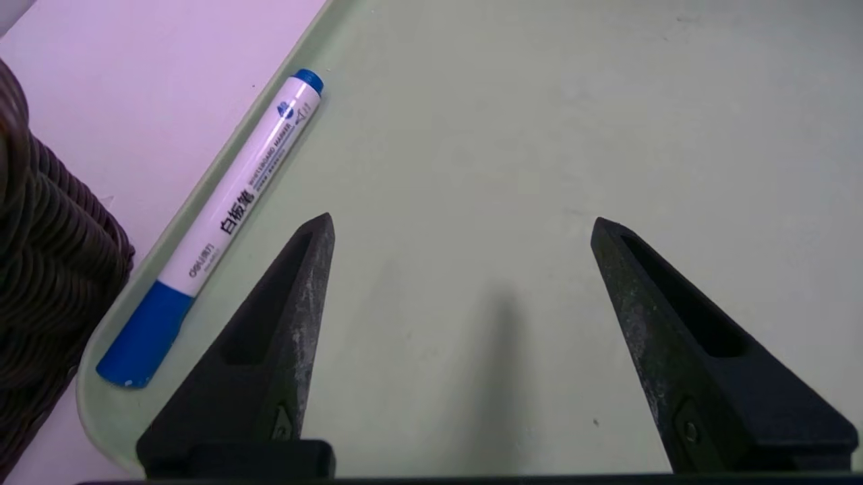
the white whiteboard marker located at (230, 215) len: 14.9 centimetres
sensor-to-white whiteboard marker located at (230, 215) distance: 17.7 centimetres
